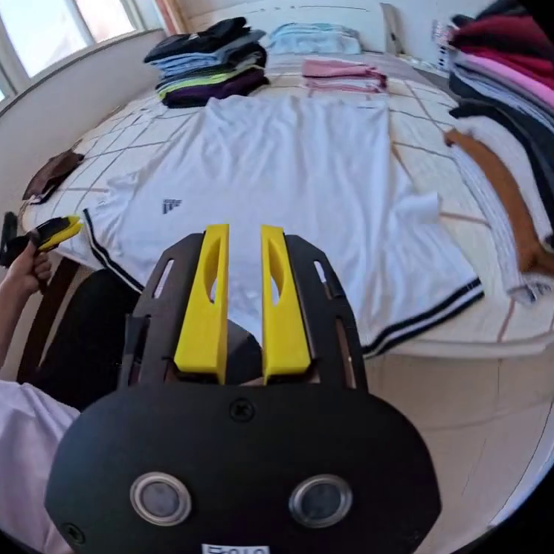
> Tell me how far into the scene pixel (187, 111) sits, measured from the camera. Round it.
About 55 cm.
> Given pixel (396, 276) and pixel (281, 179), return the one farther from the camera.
Pixel (281, 179).
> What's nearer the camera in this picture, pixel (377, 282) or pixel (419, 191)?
Pixel (377, 282).
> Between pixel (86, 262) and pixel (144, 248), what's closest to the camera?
Pixel (144, 248).
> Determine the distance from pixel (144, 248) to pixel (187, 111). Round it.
About 58 cm.
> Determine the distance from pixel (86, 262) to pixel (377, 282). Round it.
About 64 cm.
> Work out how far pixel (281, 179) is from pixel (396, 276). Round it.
About 23 cm.
